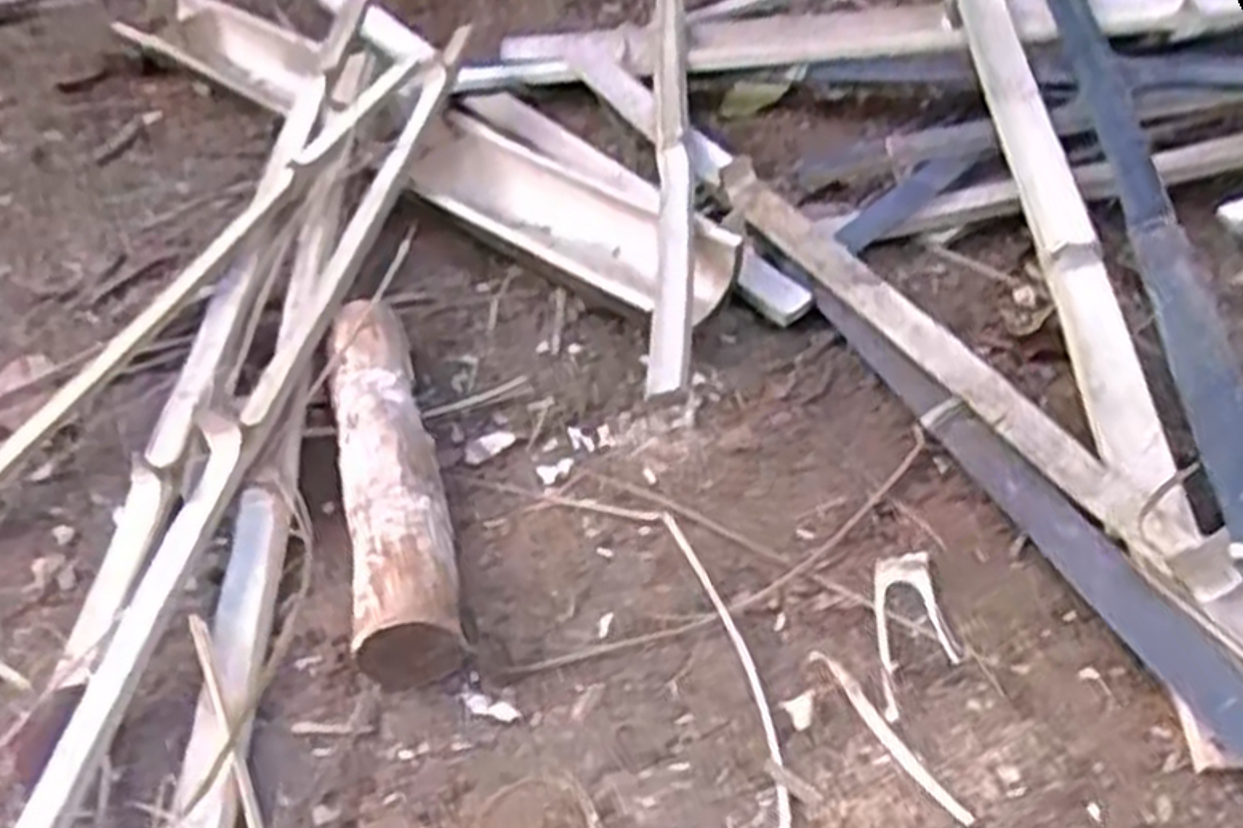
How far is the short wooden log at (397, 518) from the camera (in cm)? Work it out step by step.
Endpoints: (373, 299), (415, 688)
True size ≈ 25.9 cm
Size in the image = sqrt((415 - 373)^2 + (688 - 299)^2) = 391 px
Focal length ≈ 1170 px
Depth = focal length * true size / size in the image = 1170 * 25.9 / 391 = 77.5 cm
